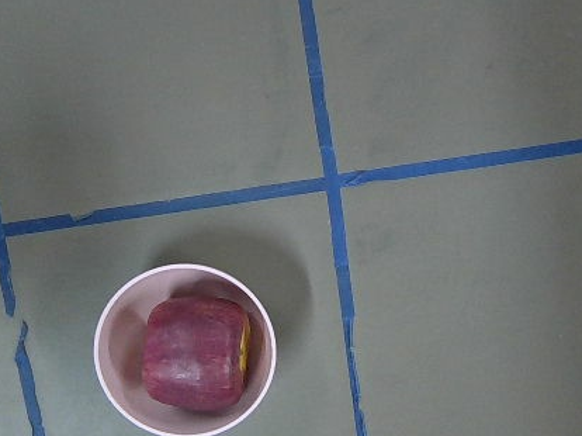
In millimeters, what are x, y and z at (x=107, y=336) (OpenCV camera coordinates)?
(-122, 79, 439)

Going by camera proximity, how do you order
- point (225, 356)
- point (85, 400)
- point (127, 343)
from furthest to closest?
point (85, 400)
point (127, 343)
point (225, 356)

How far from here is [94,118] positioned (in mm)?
464

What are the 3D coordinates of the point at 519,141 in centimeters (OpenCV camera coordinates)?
(16.5, -5.5, 46.9)

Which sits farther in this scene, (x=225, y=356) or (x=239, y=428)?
(x=239, y=428)

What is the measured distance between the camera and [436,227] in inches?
18.72

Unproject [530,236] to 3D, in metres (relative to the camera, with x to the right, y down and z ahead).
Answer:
(0.177, 0.014, 0.477)

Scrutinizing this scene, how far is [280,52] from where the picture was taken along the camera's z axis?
1.509 ft

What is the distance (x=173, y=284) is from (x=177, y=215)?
0.050m

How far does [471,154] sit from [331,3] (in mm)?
146

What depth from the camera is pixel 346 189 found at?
1.550ft

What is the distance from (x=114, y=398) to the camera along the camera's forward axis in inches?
17.09

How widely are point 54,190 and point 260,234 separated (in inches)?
5.92

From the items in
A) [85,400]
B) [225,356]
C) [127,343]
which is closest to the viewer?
[225,356]

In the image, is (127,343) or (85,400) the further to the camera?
(85,400)

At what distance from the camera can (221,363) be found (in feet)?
1.368

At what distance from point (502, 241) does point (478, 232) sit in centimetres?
1.9

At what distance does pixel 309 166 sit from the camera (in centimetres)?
47.0

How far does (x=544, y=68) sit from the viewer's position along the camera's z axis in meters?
0.463

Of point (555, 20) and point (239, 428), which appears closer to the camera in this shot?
point (555, 20)

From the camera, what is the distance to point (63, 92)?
1.515 feet

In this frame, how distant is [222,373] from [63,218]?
0.165m

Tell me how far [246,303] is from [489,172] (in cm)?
19.9
